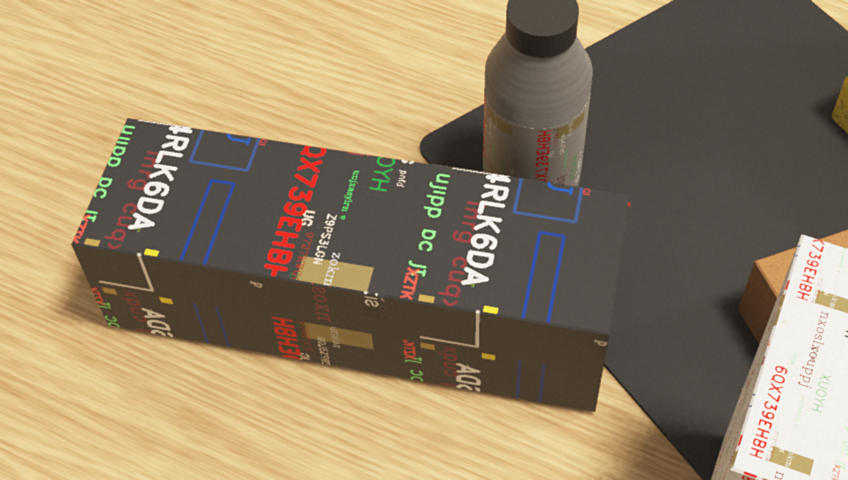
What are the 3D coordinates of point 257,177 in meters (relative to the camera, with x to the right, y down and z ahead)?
(-0.071, -0.027, 0.548)

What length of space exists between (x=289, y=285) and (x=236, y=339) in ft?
0.21

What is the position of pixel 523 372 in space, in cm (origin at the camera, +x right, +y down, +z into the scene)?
(4.2, 5.6, 53.9)

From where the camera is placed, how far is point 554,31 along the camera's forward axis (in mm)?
519

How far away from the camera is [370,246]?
0.53m

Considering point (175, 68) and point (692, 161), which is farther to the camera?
point (175, 68)

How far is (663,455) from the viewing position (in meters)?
0.55

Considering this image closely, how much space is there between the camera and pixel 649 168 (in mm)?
629

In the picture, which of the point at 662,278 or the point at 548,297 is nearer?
the point at 548,297

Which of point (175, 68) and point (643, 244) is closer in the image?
point (643, 244)

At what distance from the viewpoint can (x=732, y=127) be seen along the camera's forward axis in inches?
25.29

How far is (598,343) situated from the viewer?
1.662 feet

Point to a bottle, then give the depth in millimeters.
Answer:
(537, 94), 540 millimeters

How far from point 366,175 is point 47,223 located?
0.18 meters

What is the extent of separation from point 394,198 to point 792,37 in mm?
264

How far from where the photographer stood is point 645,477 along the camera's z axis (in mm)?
541

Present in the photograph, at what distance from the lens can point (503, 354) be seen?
530 mm

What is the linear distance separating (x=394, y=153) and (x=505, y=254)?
13.9 centimetres
